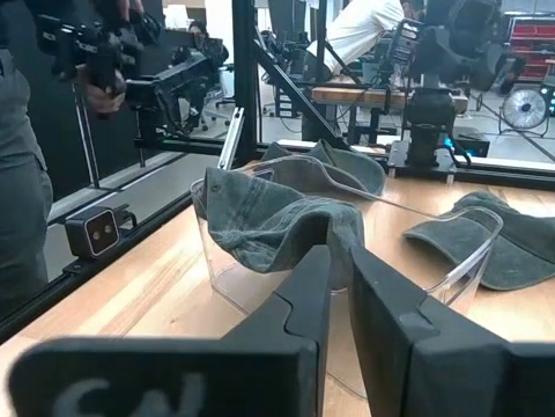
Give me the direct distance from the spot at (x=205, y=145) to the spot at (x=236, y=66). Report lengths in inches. 8.2
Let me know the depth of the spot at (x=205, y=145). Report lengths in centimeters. 90.7
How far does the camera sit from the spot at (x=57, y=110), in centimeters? 283.5
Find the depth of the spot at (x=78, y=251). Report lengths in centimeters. 43.2
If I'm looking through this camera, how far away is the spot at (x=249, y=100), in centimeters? 81.4
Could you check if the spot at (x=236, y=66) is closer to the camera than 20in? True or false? false
